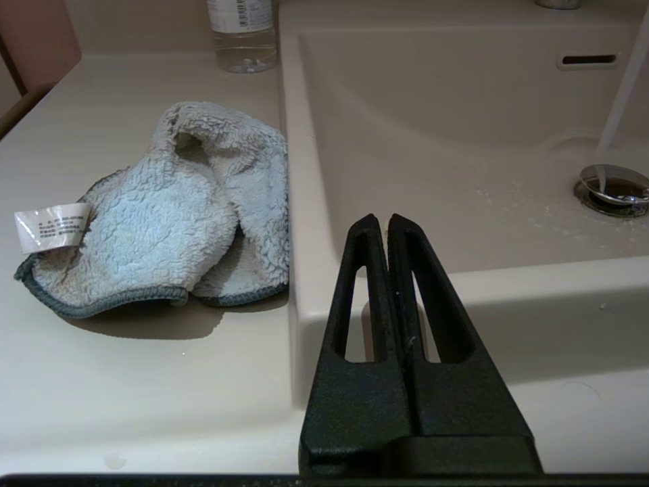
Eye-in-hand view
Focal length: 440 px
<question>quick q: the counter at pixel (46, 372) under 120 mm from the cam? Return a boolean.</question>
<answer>false</answer>
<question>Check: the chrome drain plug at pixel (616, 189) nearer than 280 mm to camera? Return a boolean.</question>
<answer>false</answer>
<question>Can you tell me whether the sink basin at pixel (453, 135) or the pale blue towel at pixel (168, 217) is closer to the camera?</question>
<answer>the pale blue towel</answer>
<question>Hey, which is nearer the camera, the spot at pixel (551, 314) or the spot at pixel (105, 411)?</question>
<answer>the spot at pixel (551, 314)</answer>
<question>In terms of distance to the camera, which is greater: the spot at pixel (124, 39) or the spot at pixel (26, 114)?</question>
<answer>the spot at pixel (124, 39)</answer>
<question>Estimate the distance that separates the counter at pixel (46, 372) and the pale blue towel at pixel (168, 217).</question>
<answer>89 mm</answer>
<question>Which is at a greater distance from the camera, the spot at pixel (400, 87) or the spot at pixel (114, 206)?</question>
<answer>the spot at pixel (400, 87)</answer>
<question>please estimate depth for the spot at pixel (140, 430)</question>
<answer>180 mm</answer>
